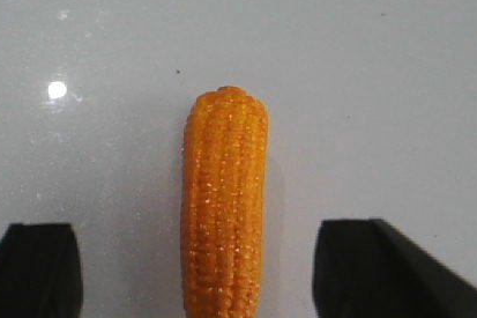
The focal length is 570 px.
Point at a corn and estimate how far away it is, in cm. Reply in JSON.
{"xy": [226, 126], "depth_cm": 29.5}
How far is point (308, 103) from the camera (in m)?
0.349
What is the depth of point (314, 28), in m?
0.377
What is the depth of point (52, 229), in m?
0.108
